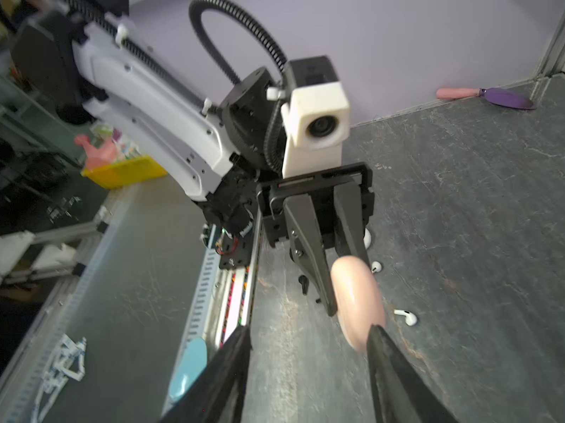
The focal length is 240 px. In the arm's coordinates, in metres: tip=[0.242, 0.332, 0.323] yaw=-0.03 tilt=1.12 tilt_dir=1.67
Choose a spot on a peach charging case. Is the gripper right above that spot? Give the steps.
Peach charging case: at (356, 300)
Spot straight below the gripper: (363, 375)
Offset right in the image ≈ 0.020 m, after correcting for the viewing angle (in raw pixels, the point is left of the landing spot)
Offset up in the image ≈ 0.021 m
Image right, in the arm's axes = (cos(yaw), sin(yaw)) = (cos(-0.03), sin(-0.03)) = (1.000, -0.030)
Image up, in the arm's axes = (-sin(yaw), cos(yaw)) = (0.030, 1.000)
Move = offset right × image right + offset up × image up = 0.020 × (1.000, -0.030) + 0.021 × (0.030, 1.000) = (0.021, 0.020) m
Target = tip + move = (0.242, 0.332) + (0.021, 0.020) = (0.263, 0.352) m
Distance to move = √(0.021² + 0.020²) = 0.029 m
Lined up (within 0.02 m)? 0.029 ≥ 0.02, so no
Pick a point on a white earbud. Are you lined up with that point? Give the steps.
White earbud: at (409, 316)
Spot straight below the gripper: (363, 375)
Offset right in the image ≈ 0.078 m
Offset up in the image ≈ 0.067 m
Image right, in the arm's axes = (cos(yaw), sin(yaw)) = (cos(-0.03), sin(-0.03)) = (1.000, -0.030)
Image up, in the arm's axes = (-sin(yaw), cos(yaw)) = (0.030, 1.000)
Move = offset right × image right + offset up × image up = 0.078 × (1.000, -0.030) + 0.067 × (0.030, 1.000) = (0.080, 0.065) m
Target = tip + move = (0.242, 0.332) + (0.080, 0.065) = (0.322, 0.397) m
Distance to move = √(0.080² + 0.065²) = 0.103 m
Lined up (within 0.02 m)? 0.103 ≥ 0.02, so no
